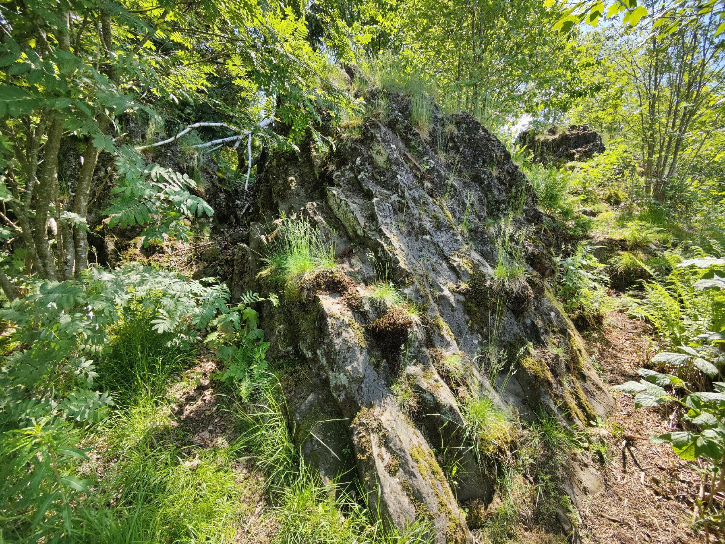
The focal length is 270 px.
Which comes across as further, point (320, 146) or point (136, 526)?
point (320, 146)

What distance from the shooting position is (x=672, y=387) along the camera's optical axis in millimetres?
3426

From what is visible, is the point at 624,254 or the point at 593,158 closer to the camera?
the point at 624,254

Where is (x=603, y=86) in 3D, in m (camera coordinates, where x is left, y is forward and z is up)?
(-6.12, 6.82, 4.70)

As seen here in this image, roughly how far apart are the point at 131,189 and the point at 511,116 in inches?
357

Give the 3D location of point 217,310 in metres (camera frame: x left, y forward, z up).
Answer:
(1.88, 3.48, -0.50)

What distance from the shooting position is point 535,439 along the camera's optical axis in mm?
2789

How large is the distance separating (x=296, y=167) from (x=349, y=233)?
1764 mm

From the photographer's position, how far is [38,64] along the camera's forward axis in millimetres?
1428

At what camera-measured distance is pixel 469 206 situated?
15.6 feet

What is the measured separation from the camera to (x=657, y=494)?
2637 mm

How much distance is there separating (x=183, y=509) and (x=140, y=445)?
70cm

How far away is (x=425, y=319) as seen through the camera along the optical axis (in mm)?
3062

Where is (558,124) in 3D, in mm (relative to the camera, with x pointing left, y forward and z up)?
(-9119, 12531, 6865)

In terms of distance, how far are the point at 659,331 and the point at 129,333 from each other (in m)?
7.04

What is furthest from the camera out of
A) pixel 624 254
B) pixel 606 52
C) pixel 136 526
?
pixel 606 52

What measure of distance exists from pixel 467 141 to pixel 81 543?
6.83m

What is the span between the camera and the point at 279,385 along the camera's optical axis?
281 cm

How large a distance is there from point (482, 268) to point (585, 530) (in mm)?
2726

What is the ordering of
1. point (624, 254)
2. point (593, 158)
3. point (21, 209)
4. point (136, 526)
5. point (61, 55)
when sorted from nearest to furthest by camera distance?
1. point (61, 55)
2. point (136, 526)
3. point (21, 209)
4. point (624, 254)
5. point (593, 158)

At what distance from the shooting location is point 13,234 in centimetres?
308

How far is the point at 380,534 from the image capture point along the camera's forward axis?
1.99 meters

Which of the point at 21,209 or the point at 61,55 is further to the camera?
the point at 21,209
